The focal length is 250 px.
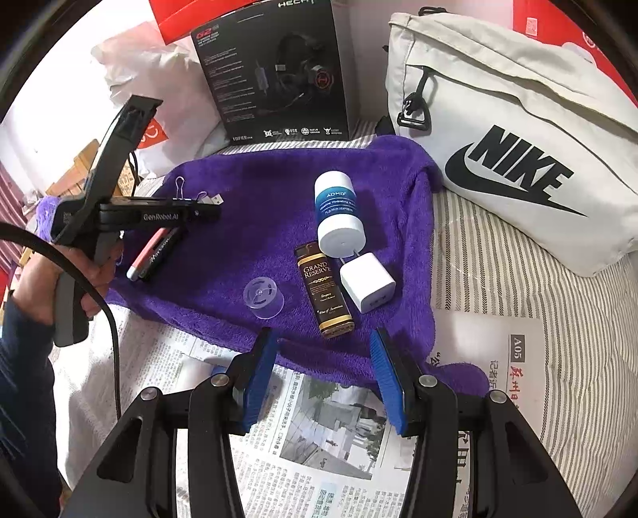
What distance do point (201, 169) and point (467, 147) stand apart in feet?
1.06

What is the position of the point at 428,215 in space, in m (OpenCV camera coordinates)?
(0.080, -0.043, 0.174)

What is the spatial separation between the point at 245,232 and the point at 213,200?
6.9cm

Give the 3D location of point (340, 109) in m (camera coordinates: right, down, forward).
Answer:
(0.022, -0.218, 0.279)

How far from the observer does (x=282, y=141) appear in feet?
1.14

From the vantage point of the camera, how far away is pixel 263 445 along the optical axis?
0.425ft

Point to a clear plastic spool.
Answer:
(262, 298)

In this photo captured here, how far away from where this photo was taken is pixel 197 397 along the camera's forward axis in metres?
0.07

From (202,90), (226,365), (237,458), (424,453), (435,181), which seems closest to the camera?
(424,453)

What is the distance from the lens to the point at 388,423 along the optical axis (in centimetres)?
12.9

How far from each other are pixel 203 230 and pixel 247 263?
8.5 centimetres

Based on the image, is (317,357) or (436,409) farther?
(317,357)

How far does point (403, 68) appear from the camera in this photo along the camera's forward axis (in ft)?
0.56

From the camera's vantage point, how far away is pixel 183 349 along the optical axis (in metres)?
0.18

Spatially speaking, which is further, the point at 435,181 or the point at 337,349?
the point at 435,181

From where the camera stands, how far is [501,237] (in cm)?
19.2

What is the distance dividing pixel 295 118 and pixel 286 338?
0.997 feet

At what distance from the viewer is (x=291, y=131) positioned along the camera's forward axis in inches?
12.90
